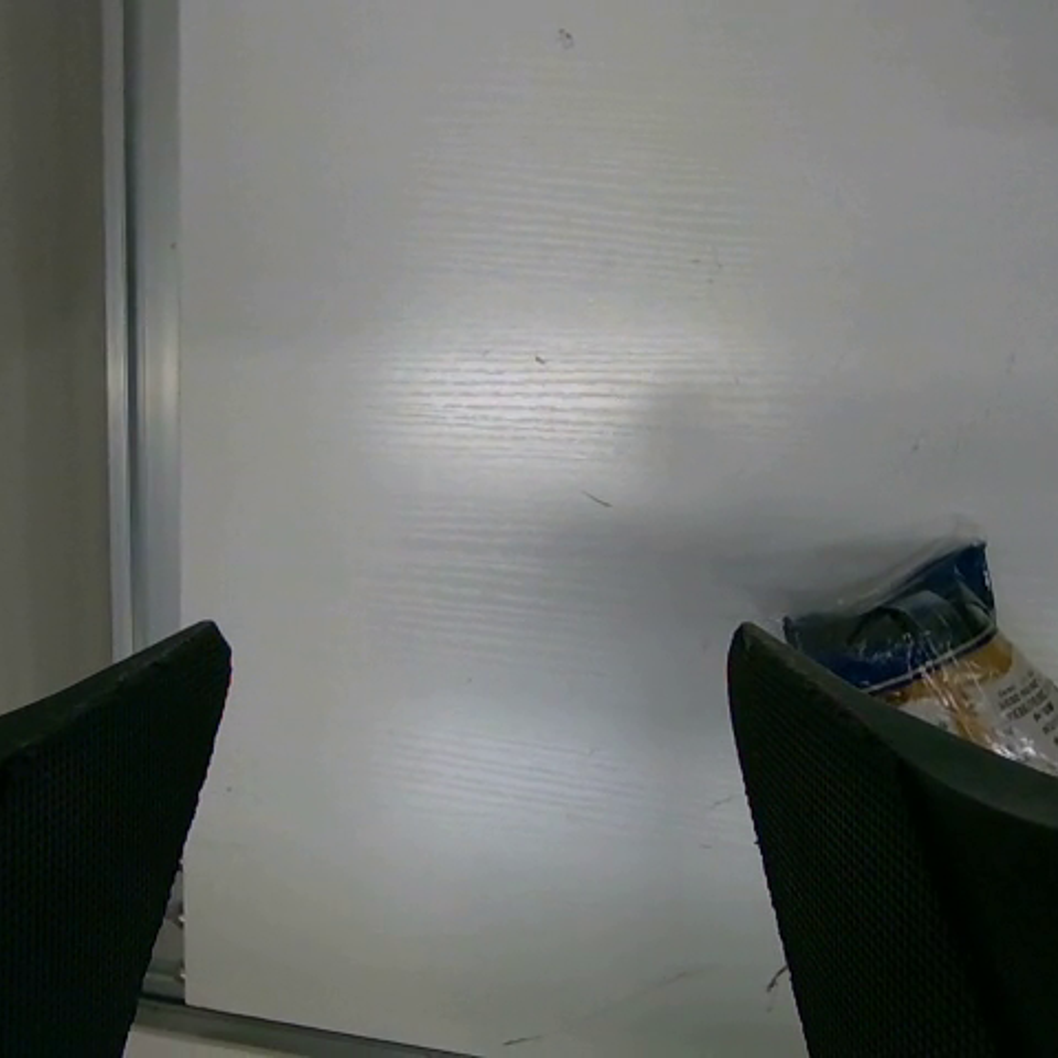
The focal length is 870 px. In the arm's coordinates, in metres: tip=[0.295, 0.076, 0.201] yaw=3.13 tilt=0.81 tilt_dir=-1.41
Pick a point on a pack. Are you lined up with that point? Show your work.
Pack: pixel (915, 629)
Going straight down, the gripper lands at: (581, 539)
Offset right in the picture ≈ 0.115 m
Offset up in the picture ≈ -0.025 m
Picture right, in the arm's axes = (cos(yaw), sin(yaw)) = (cos(3.13), sin(3.13)) = (-1.000, 0.012)
Picture up, in the arm's axes = (-sin(yaw), cos(yaw)) = (-0.012, -1.000)
Move = offset right * picture right + offset up * picture up = 0.115 * (-1.000, 0.012) + (-0.025) * (-0.012, -1.000) = (-0.115, 0.026) m
New position = tip + move = (0.295, 0.076) + (-0.115, 0.026) = (0.180, 0.102) m
Length of the move = sqrt((-0.115)^2 + 0.026^2) = 0.118 m
Lined up (within 0.02 m)? 0.118 >= 0.02, so no
